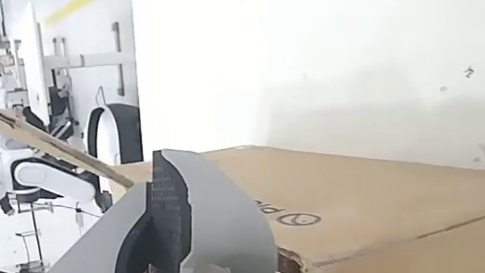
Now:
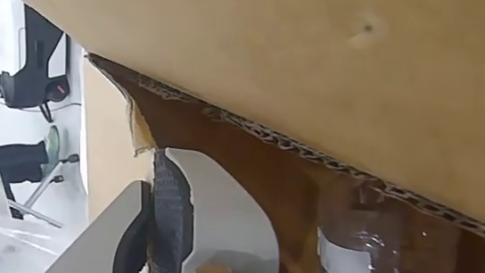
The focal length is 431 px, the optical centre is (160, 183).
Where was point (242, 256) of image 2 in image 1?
moved
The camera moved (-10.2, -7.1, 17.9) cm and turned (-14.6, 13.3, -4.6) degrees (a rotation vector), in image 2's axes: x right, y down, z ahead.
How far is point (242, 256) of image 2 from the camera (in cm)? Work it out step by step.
Same point in image 1: it moved, so can't triangulate
Estimated depth ≈ 9.3 cm
